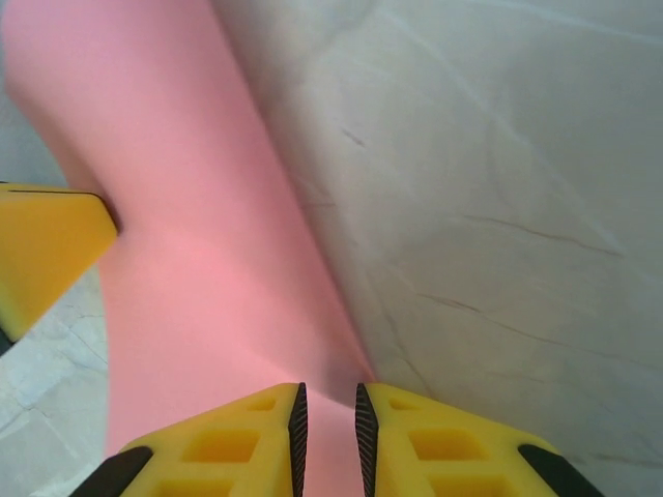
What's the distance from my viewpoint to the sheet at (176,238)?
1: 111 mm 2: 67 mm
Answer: 1: 111 mm
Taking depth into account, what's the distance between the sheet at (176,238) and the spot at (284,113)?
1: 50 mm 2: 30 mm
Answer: 1: 50 mm
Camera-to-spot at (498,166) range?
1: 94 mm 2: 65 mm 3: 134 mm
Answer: 2: 65 mm
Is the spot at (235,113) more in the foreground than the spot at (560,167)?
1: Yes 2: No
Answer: 2: No
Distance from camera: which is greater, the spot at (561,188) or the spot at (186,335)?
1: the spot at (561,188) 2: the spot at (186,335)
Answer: 2: the spot at (186,335)
